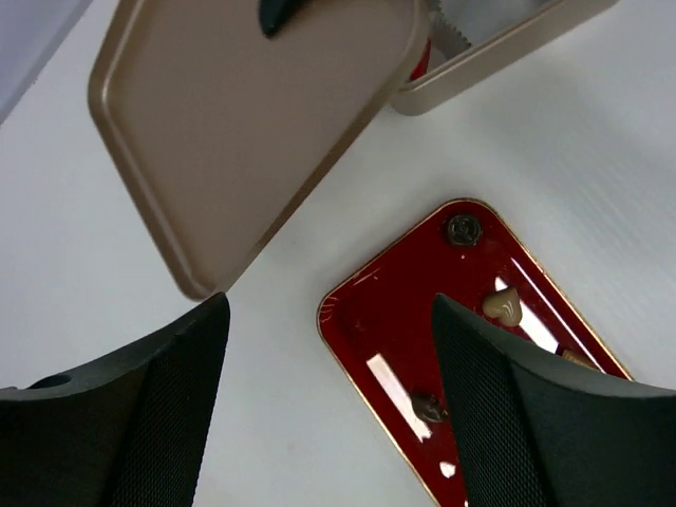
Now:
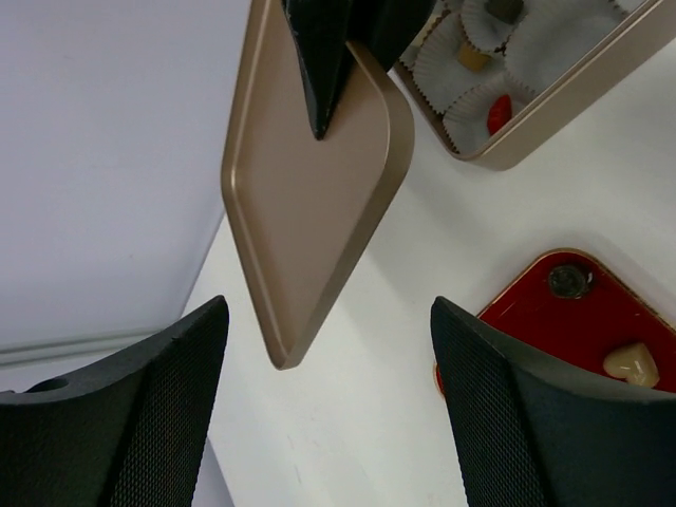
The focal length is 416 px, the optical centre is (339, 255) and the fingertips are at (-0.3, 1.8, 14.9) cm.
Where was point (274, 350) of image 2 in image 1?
[184, 283]
